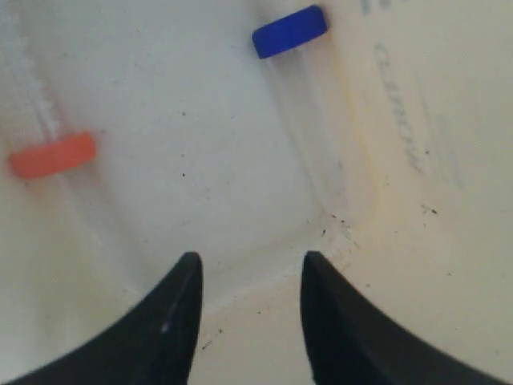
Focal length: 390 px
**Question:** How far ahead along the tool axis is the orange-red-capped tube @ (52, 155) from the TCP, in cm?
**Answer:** 7.6 cm

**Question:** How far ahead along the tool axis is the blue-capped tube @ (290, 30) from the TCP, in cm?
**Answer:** 8.7 cm

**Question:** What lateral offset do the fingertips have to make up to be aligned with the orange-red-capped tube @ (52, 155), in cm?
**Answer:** Left: 9.3 cm

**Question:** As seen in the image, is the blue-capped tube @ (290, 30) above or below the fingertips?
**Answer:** Above

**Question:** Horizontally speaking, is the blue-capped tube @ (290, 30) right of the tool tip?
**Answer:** Yes

